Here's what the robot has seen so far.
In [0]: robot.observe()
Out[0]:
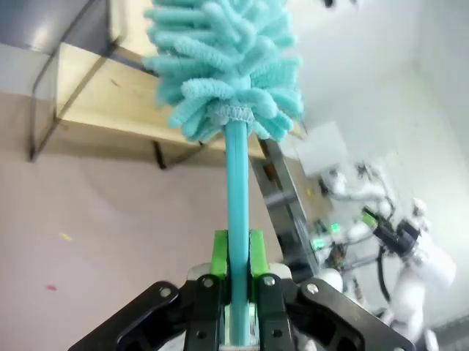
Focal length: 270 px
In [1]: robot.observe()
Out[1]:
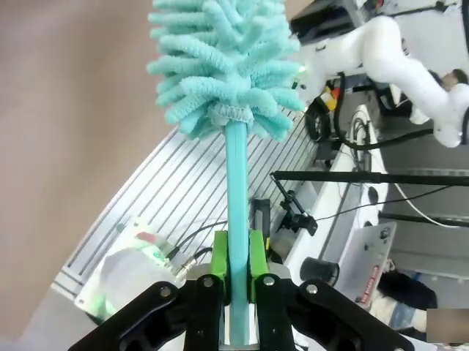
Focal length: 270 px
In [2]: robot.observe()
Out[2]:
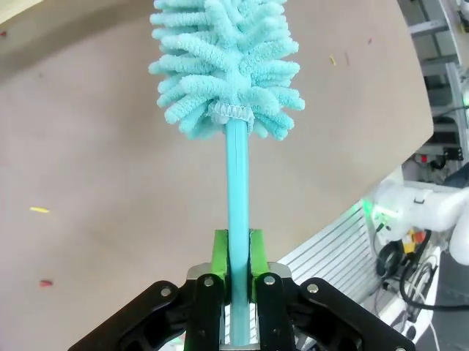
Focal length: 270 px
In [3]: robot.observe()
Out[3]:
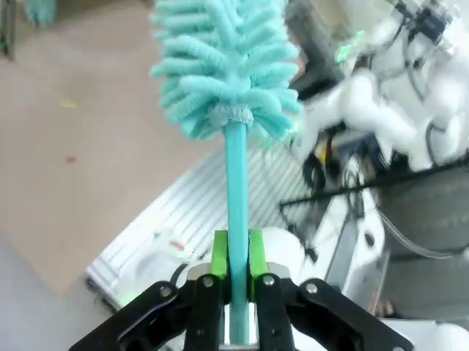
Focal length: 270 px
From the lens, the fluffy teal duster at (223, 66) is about 10.6cm away.
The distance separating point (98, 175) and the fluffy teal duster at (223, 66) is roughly 44.2cm.
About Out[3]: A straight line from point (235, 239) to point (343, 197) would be 114.1cm long.
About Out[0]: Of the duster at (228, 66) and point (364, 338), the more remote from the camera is the duster at (228, 66).
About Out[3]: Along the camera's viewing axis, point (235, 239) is 12.2cm out.
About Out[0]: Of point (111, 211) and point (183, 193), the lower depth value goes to point (111, 211).
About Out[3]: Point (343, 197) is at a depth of 114.9cm.
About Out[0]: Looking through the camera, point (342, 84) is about 301.8cm away.
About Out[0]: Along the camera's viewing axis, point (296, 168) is 227.4cm out.
